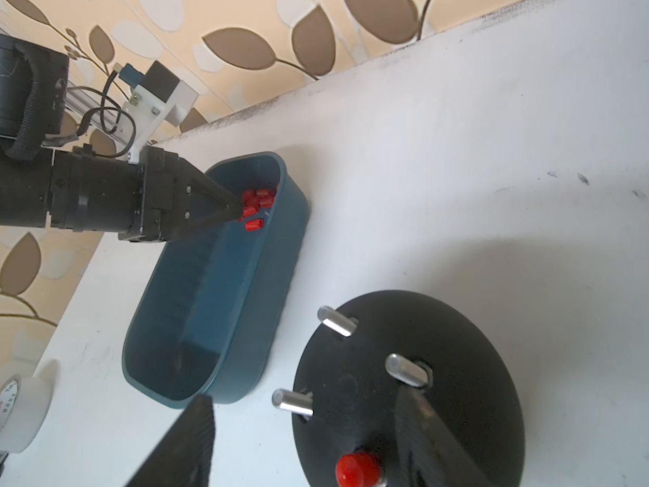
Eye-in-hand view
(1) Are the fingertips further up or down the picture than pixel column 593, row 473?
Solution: Up.
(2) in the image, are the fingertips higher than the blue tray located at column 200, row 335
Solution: No.
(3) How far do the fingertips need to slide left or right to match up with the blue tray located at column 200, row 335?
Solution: Left 11.9 cm.
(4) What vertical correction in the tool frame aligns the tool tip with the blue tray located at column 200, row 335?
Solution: Down 20.9 cm.
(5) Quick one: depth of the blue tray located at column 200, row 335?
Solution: 40.5 cm.
